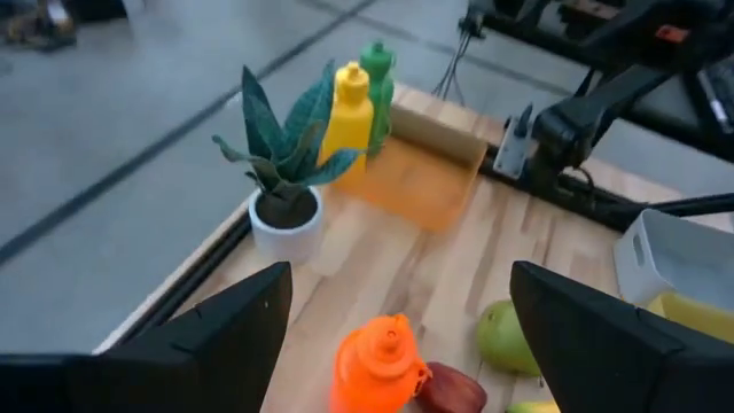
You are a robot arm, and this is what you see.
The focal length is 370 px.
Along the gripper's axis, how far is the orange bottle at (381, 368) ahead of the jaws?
11.6 centimeters
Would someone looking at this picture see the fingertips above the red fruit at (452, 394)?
Yes
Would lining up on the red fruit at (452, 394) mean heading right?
Yes
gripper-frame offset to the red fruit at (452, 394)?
Right by 7.4 centimeters / down by 25.3 centimeters / forward by 19.7 centimeters
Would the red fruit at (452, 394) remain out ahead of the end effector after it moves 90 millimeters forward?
Yes
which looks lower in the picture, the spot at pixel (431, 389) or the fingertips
The spot at pixel (431, 389)
